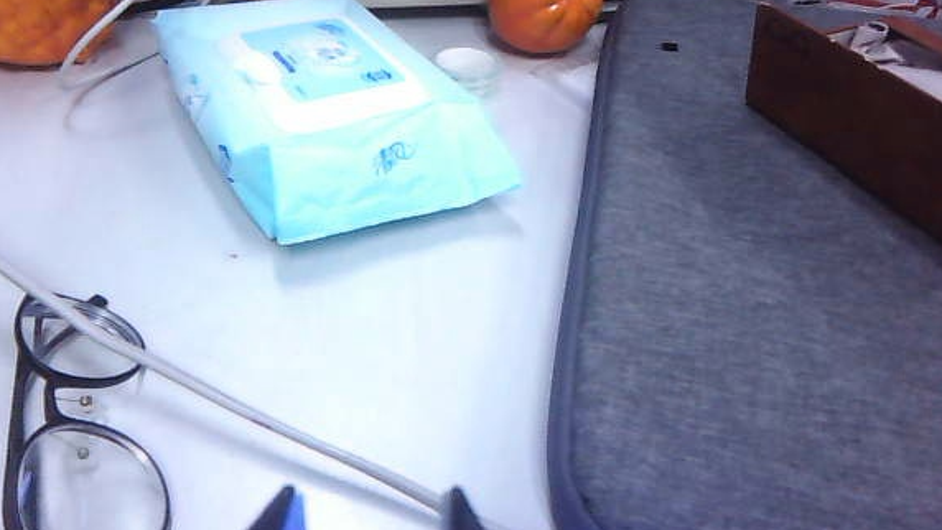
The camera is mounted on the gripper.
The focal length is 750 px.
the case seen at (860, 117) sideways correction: 189 millimeters right
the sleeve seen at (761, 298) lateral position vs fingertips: 127 millimeters right
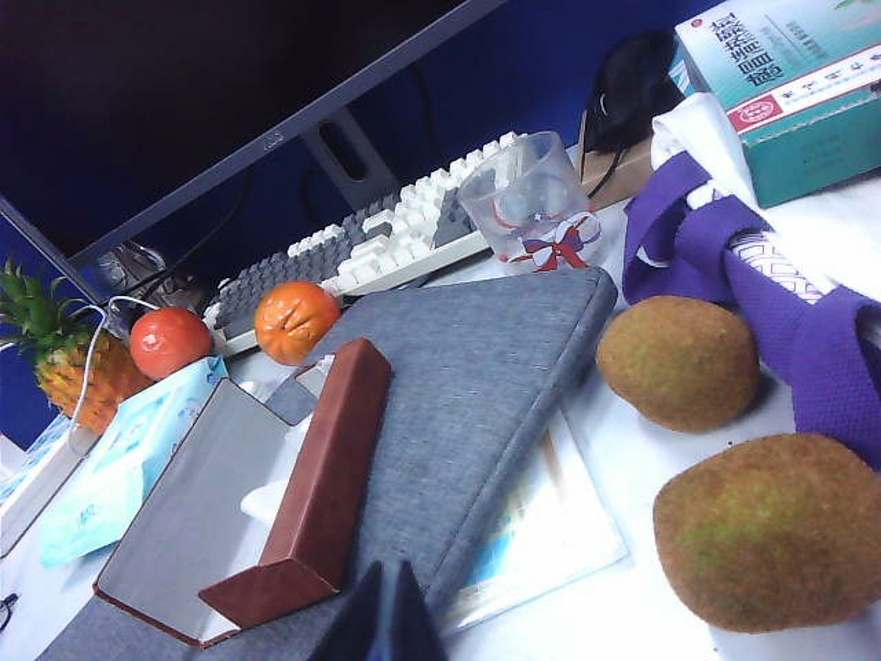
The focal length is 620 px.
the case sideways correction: 55 millimeters left
